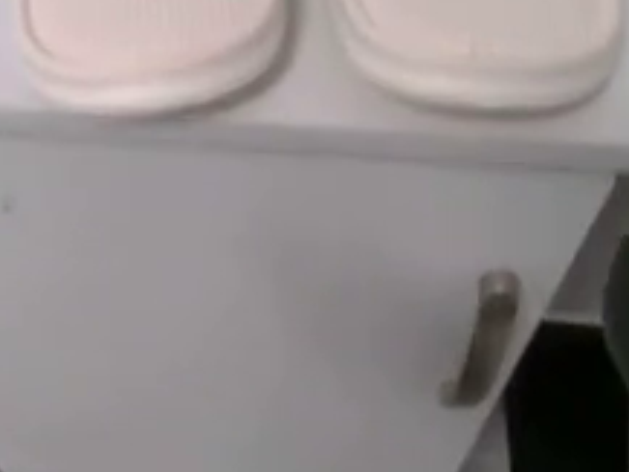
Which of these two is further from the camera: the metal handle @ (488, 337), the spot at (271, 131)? My answer is the metal handle @ (488, 337).
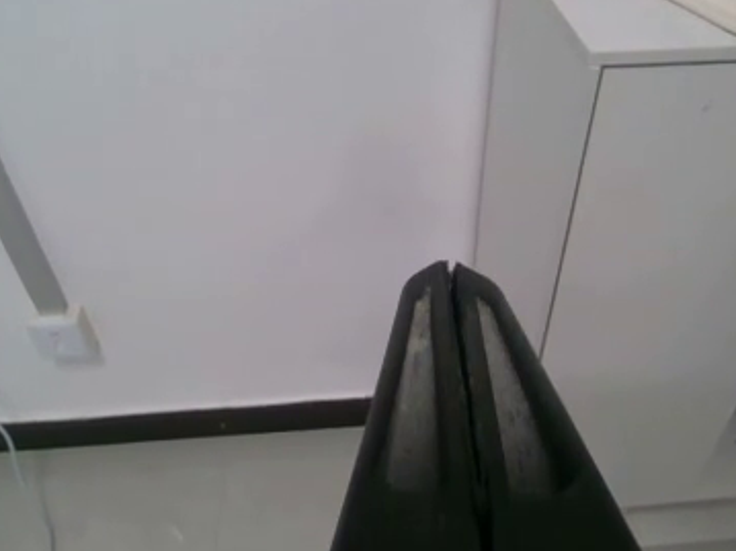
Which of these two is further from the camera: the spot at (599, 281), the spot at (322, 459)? My answer is the spot at (322, 459).
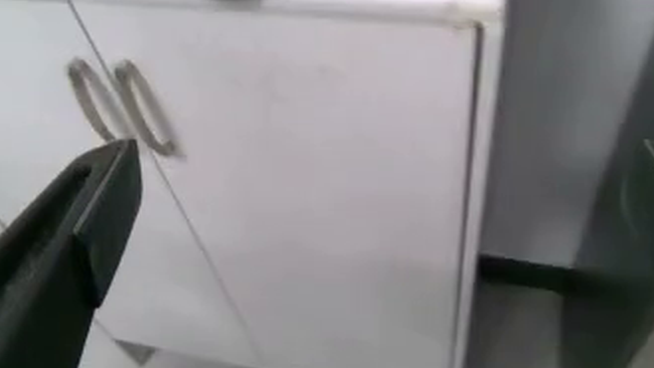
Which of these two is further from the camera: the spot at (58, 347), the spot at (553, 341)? My answer is the spot at (553, 341).
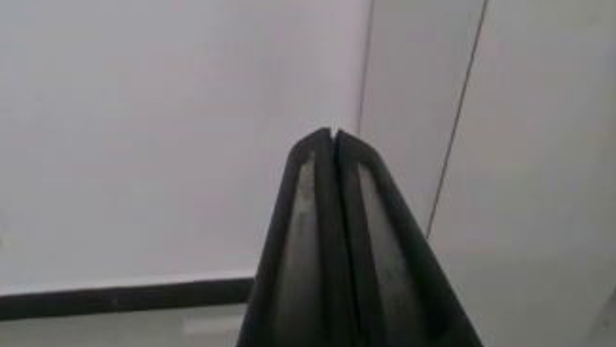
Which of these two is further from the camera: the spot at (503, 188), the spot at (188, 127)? My answer is the spot at (188, 127).
